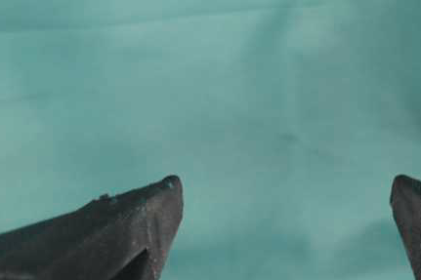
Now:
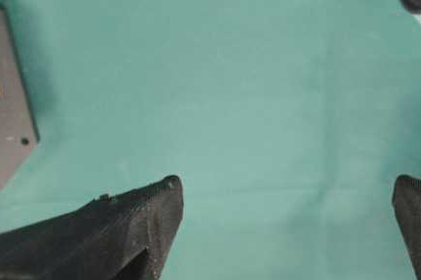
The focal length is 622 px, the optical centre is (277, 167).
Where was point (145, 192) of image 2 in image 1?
on the gripper
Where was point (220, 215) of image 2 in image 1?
[171, 44]
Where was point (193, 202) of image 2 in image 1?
[139, 29]
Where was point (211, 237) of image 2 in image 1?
[163, 73]
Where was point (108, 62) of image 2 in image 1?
out of view
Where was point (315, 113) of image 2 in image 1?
out of view
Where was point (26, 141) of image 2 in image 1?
out of view
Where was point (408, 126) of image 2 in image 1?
out of view
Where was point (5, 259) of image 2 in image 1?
on the gripper
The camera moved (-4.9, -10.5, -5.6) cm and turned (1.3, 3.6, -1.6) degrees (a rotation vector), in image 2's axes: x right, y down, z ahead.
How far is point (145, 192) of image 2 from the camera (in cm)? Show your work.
Match in image 1: it moves with the camera, so can't triangulate
Depth ≈ 14.3 cm
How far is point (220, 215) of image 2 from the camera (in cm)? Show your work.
Match in image 1: (171, 44)
Lens distortion: small
With the camera's turn undone = (171, 44) rotated by (-1.3, -3.6, 1.6) degrees = (134, 54)
Disparity in y = 54 - 215 = -161 px
Pixels from centre = 54 - 167 = -113 px
Depth = (focal length * move down - pixels from centre * move ahead) / disparity = (622 * (-10.5) - (-113) * (-5.6)) / (-161) = (-6531 - 632.8) / (-161) = -7163.8 / (-161) = 44.5 cm
